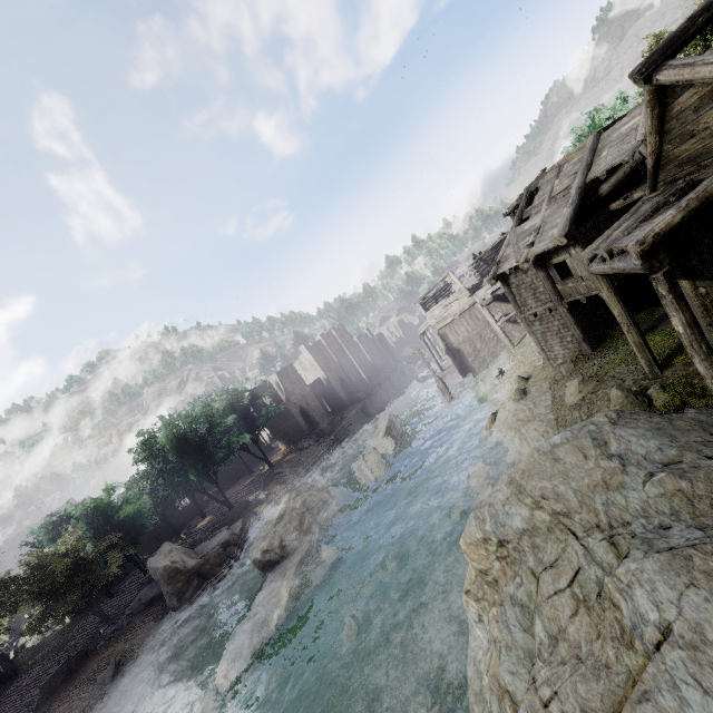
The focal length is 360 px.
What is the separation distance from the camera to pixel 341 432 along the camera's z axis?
4712cm

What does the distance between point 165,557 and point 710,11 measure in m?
34.4

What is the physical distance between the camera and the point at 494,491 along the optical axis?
990 centimetres

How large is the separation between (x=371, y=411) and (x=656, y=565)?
45515 millimetres

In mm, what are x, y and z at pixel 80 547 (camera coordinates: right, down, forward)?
(-18720, 12971, 24203)

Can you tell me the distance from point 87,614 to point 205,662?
24183mm

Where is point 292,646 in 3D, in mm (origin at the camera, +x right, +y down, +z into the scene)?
(-2830, 12821, 15750)

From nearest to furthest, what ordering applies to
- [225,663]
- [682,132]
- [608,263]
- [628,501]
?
1. [628,501]
2. [682,132]
3. [608,263]
4. [225,663]

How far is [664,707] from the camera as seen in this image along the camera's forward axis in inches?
169

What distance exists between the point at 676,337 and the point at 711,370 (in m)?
7.19

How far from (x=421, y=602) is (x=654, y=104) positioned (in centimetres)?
1641

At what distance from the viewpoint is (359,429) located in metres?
45.1

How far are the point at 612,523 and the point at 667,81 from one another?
8.99 m

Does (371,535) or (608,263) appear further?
(371,535)

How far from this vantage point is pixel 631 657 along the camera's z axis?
16.9 feet

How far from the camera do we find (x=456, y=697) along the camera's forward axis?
9547 millimetres

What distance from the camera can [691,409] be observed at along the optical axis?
9.16m

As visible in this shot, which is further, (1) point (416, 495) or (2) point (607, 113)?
(2) point (607, 113)

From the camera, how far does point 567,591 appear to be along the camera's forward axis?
6617mm

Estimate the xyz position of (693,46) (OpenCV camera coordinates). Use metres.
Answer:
(17.19, -15.83, 18.19)

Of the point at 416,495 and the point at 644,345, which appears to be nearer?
the point at 644,345

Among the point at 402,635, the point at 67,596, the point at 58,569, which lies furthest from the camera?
the point at 67,596

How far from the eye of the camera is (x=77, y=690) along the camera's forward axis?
1989cm
